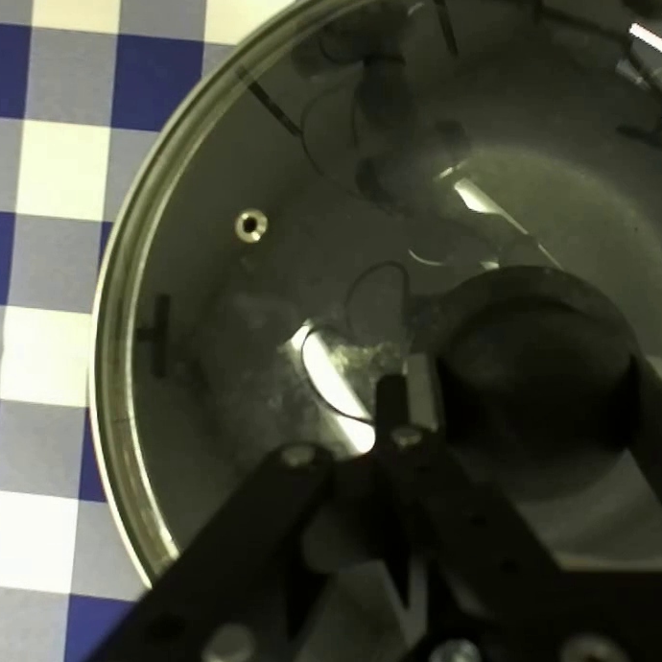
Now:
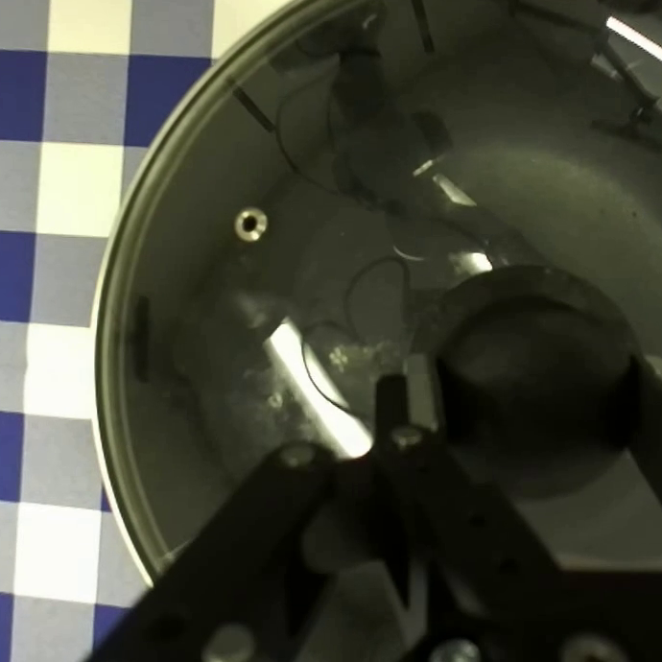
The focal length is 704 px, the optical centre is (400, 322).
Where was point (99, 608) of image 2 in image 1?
[73, 598]
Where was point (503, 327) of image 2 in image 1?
moved
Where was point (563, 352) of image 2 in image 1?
moved
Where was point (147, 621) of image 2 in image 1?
on the gripper
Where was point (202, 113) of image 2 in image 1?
[216, 97]
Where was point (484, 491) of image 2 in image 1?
on the gripper
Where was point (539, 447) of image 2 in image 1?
moved
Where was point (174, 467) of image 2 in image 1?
[177, 453]
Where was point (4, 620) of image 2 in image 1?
out of view
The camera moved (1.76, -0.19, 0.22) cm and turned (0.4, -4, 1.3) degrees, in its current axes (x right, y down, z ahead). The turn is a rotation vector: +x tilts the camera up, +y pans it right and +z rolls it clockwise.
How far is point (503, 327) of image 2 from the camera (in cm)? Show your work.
Match in image 1: it moved, so can't triangulate
Depth by eye: about 15.7 cm
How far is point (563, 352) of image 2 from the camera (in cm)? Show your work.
Match in image 1: it moved, so can't triangulate
Depth by eye: about 15.4 cm
